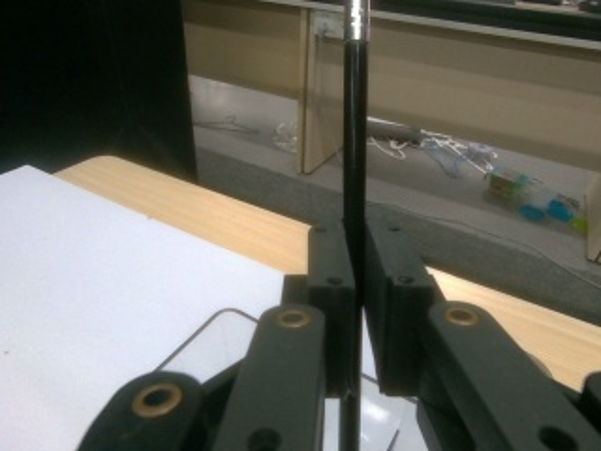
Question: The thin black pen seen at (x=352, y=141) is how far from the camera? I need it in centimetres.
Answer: about 9.8 centimetres

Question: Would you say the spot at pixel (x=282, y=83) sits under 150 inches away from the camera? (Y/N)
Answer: Y

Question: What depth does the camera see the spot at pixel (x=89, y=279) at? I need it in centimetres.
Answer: about 33.5 centimetres

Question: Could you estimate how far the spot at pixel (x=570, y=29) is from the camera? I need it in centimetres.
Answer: about 75.0 centimetres

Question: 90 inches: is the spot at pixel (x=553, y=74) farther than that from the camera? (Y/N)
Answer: N

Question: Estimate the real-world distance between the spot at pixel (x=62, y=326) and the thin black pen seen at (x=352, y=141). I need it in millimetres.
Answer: about 283 millimetres

